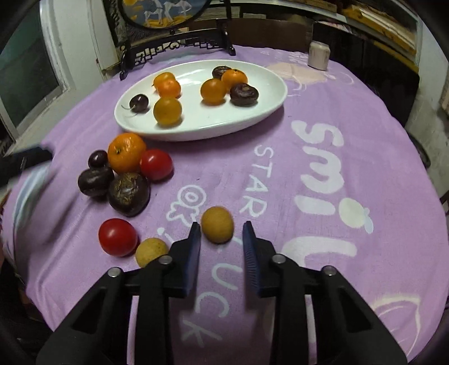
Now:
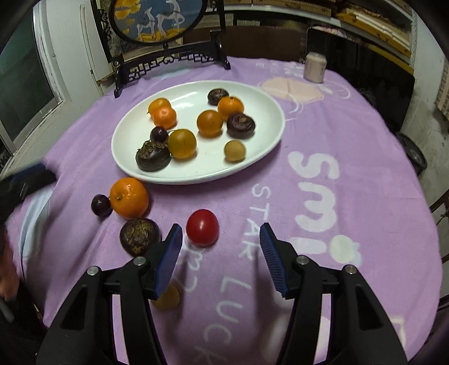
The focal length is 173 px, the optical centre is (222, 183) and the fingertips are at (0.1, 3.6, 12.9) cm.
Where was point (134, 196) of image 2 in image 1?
[134, 148]
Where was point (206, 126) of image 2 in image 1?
[210, 92]
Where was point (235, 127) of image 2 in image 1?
[238, 94]
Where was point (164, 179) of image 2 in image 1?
[165, 132]
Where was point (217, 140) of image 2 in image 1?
[220, 107]
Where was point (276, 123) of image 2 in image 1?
[279, 92]
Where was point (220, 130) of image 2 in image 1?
[223, 98]
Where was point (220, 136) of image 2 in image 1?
[224, 104]
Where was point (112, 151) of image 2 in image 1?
[115, 115]
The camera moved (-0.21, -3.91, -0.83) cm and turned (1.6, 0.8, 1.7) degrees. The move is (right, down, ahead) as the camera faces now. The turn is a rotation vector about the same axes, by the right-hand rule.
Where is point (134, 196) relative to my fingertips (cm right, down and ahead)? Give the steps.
Match in image 1: (134, 148)
Lens distortion: too large to triangulate
Depth by eye ≈ 15.5 cm
Right of the camera ≈ -8.7 cm
Down from the camera ≈ 1.3 cm
Offset = (right, down, depth) - fingertips = (-8.7, 1.3, 15.5) - (0.1, 3.6, 12.9) = (-8.8, -2.3, 2.6) cm
Between the fingers? no
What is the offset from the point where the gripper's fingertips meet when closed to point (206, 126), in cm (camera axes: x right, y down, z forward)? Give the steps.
Match in image 1: (210, 92)
Lens distortion: too large to triangulate
Depth by eye ≈ 22.2 cm
Right of the camera ≈ -2.1 cm
Down from the camera ≈ -7.6 cm
Offset = (right, down, depth) - fingertips = (-2.1, -7.6, 22.2) - (0.1, 3.6, 12.9) = (-2.2, -11.2, 9.3) cm
Between the fingers? no
